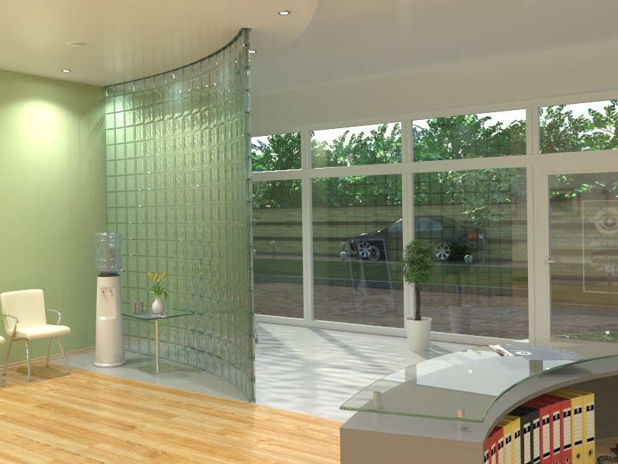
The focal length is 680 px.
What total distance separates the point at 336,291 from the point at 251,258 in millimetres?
3908

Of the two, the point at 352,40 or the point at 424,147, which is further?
the point at 424,147

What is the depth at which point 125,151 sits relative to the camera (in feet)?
27.3

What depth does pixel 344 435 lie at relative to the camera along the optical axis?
1958 millimetres

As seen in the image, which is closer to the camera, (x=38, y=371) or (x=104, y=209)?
(x=38, y=371)

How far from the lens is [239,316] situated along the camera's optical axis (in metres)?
6.41

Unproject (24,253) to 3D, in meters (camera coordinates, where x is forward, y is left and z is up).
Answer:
(7.61, 3.27, -0.25)

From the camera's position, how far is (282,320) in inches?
407

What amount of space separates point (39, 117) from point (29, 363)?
9.36 ft

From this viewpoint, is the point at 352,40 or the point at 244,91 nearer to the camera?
the point at 244,91

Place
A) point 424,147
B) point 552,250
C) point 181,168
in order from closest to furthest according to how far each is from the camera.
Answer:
point 181,168 < point 552,250 < point 424,147

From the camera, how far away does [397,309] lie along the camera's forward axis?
9.27 metres

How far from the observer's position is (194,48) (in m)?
6.66

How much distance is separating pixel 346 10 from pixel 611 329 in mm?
4665

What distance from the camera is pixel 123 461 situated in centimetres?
465

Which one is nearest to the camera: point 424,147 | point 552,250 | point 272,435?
point 272,435

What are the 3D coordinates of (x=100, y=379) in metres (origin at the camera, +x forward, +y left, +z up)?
(6.95, 2.16, -1.53)

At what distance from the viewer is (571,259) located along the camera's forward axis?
8.00 m

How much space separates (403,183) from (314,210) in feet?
4.87

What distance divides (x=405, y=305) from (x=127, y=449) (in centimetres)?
507

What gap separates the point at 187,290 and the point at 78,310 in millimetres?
1656

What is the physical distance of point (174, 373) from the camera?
720 cm

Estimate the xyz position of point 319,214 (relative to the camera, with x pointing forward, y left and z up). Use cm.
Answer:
(993, -15, 26)
